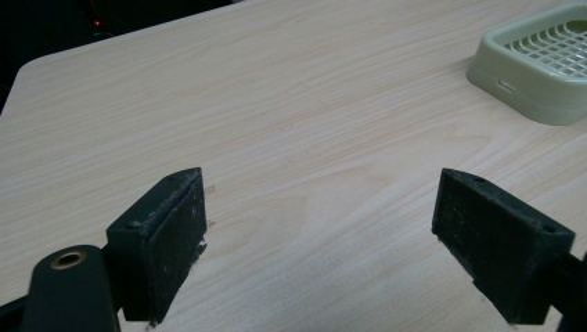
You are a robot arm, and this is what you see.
**Question:** Need depth of the point at (564, 125) from the camera. Measure in cm.
**Answer:** roughly 20.6 centimetres

**Question:** What's the range from the camera to the point at (363, 295), in cm?
**Answer:** roughly 14.9 centimetres

**Question:** Taking depth into account, what's the distance between the tray at (540, 68) and the point at (564, 125), in cm?
**Answer:** roughly 4.4 centimetres

**Question:** Which is at less depth: the point at (251, 208) or the point at (458, 109)?
**Answer:** the point at (251, 208)

**Question:** quick check: the point at (7, 162) or the point at (566, 144) closer to cam?
**Answer:** the point at (566, 144)

**Question:** Based on this photo, what's the distance between the point at (566, 144) and the point at (363, 295), in cm?
**Answer:** roughly 17.1 centimetres

**Question:** Is the tray at (540, 68) farther from the camera than the point at (493, 316), or is it the other way around?
**Answer:** the tray at (540, 68)

